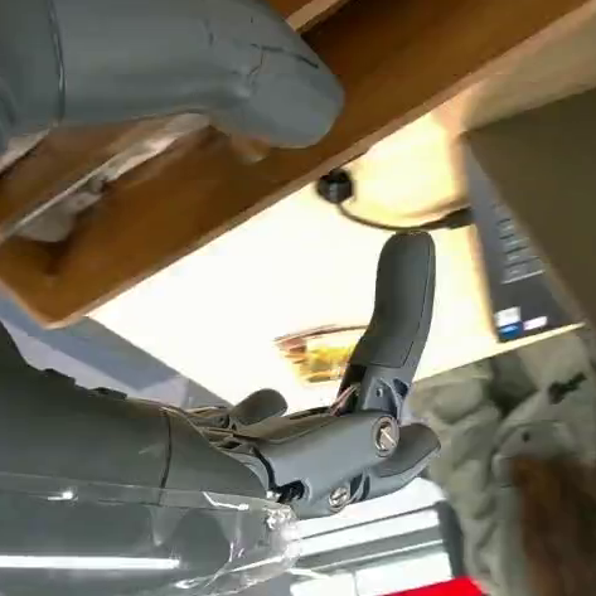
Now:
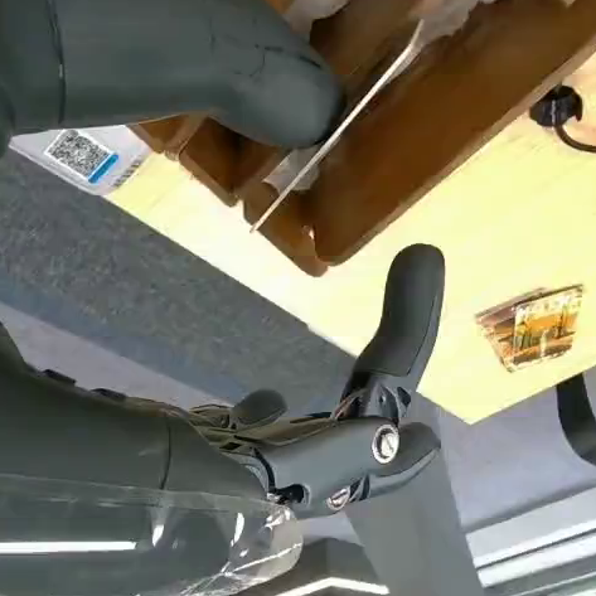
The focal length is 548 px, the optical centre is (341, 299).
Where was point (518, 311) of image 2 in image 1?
[310, 341]
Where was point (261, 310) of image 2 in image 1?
hidden
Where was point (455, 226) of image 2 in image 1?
[249, 265]
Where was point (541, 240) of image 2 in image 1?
[330, 287]
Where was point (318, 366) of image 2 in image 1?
hidden
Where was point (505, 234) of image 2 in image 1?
[297, 279]
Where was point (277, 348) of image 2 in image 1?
hidden
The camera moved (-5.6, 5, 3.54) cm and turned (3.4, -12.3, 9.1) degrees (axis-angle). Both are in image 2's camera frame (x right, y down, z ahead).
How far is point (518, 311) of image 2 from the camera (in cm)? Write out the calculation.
In image 1: (310, 341)
Lens distortion: small
Without the rotation = (310, 341) rotated by (-3.4, 12.3, -9.1) degrees = (438, 370)
Shift in x = 438 - 518 = -80 px
Pixels from centre = 438 - 341 = 97 px
Depth = (focal length × move right - pixels from centre × move ahead) / shift = (548 × (-5.6) - 97 × 3.54) / (-80) = (-3068.8 - 343.38) / (-80) = -3412.18 / (-80) = 42.7 cm
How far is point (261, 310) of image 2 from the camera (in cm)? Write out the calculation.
In image 1: hidden, so can't triangulate
Depth ≈ 159.3 cm
